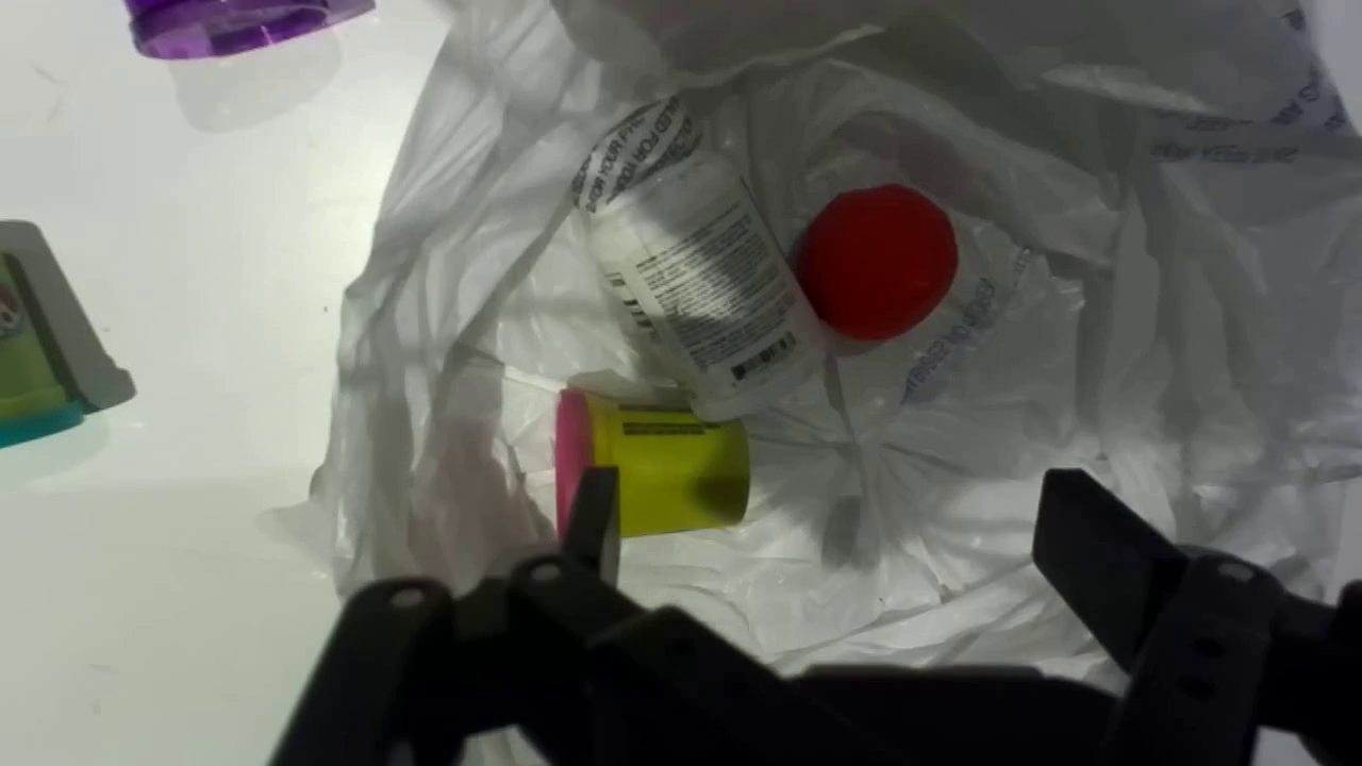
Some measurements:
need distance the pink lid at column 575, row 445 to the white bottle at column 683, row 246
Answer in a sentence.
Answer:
The pink lid at column 575, row 445 and the white bottle at column 683, row 246 are 2.6 in apart.
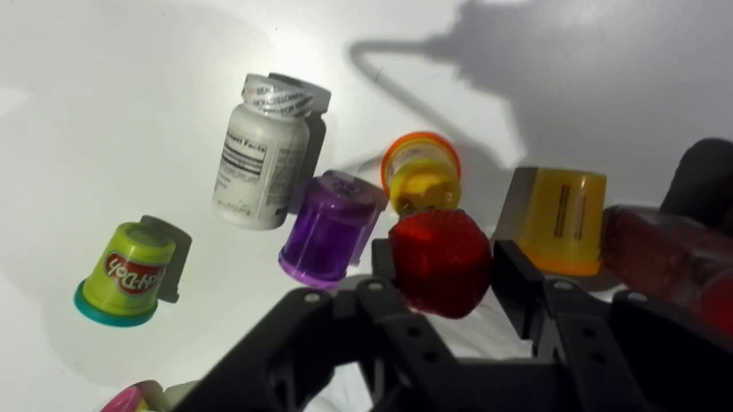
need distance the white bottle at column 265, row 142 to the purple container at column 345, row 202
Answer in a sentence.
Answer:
The white bottle at column 265, row 142 and the purple container at column 345, row 202 are 2.2 in apart.
